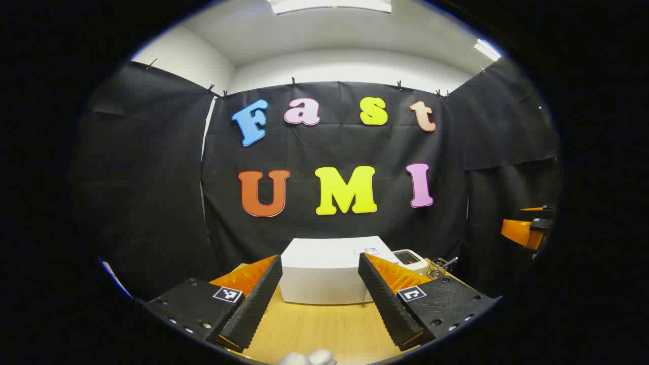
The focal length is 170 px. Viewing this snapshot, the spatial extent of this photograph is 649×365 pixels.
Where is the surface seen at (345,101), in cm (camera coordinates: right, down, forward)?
(15.0, -61.1, 91.5)

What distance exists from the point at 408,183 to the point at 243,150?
39.19 inches

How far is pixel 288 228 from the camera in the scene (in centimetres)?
84.8

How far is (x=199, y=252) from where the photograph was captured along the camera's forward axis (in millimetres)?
685

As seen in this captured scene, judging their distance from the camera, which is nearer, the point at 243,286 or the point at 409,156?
the point at 243,286

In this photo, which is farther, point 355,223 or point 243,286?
point 355,223

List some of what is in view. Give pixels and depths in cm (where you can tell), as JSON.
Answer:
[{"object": "wooden table", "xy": [324, 329]}, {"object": "white microwave oven", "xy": [327, 271], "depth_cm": 41.4}]

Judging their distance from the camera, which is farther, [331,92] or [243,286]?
[331,92]

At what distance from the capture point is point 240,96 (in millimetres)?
901

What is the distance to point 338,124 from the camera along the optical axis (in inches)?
35.86

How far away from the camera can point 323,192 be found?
0.880 m

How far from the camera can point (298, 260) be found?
0.461 meters

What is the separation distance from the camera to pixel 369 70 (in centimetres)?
95.2

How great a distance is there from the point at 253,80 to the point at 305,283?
1.481 m

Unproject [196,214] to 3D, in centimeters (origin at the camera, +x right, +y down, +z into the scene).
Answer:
(-73.3, 19.6, 72.3)

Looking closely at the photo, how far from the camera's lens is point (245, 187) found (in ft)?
2.796

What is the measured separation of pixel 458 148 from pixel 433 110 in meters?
0.366

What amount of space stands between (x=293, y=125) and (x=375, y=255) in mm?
871
